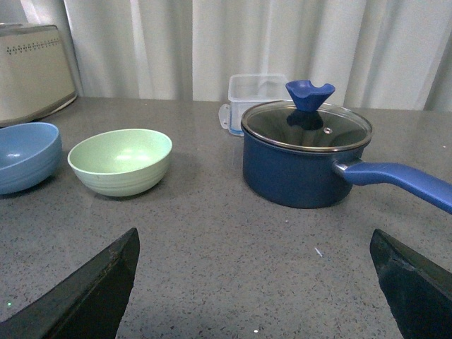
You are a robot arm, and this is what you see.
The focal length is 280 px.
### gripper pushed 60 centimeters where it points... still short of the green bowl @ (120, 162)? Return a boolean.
False

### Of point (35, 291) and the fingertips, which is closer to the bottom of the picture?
Point (35, 291)

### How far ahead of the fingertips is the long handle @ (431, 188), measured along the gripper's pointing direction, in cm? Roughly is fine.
12 centimeters

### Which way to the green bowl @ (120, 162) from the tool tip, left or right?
Left

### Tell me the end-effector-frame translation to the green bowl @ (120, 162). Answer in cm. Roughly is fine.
Left: 17 centimeters / down: 13 centimeters / forward: 31 centimeters

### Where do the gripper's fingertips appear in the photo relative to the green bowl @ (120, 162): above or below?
Below

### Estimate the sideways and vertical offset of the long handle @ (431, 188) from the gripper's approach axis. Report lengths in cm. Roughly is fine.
Right: 16 centimeters / down: 6 centimeters

